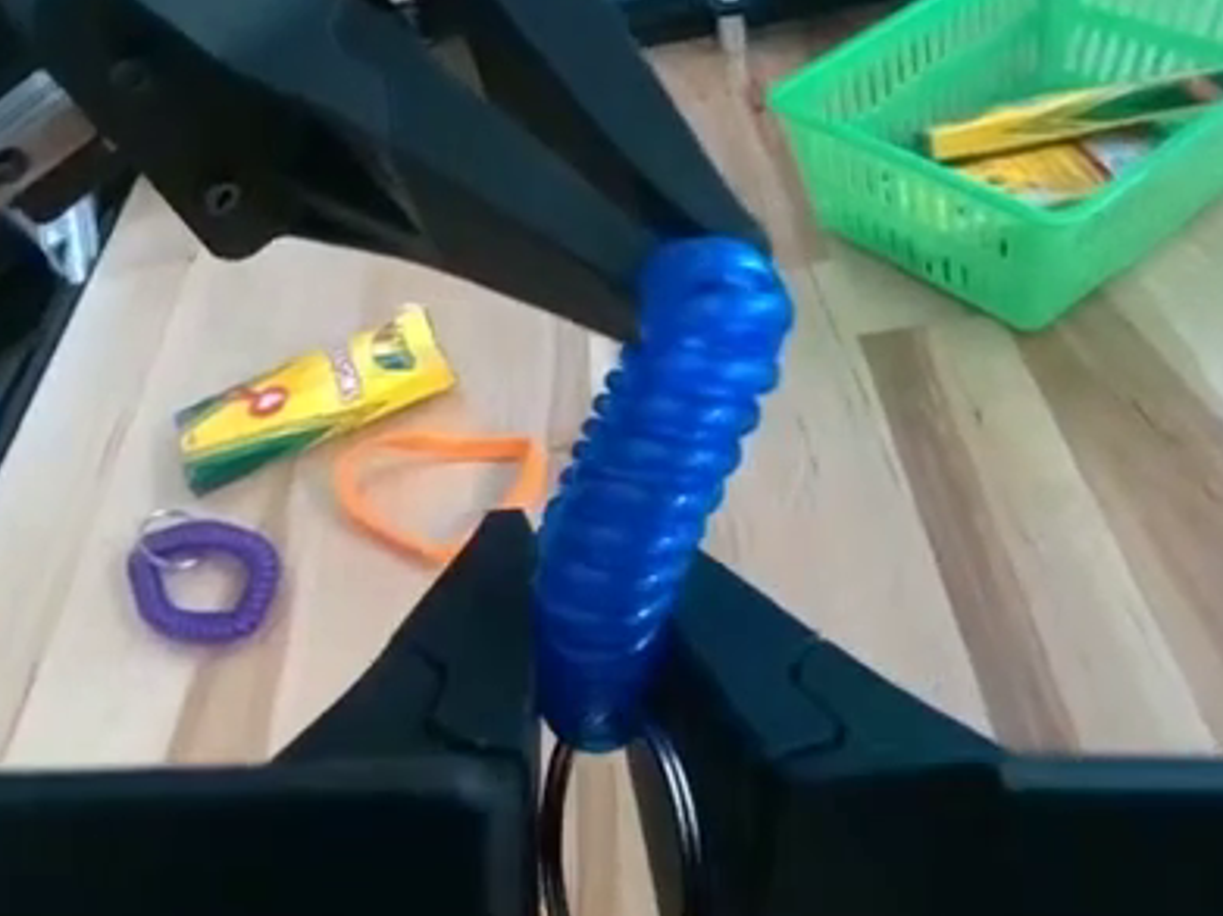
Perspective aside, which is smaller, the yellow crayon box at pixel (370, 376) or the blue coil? the blue coil
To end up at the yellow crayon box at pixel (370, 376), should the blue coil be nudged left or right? left
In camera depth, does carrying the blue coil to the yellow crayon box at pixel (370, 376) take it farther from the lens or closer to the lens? farther
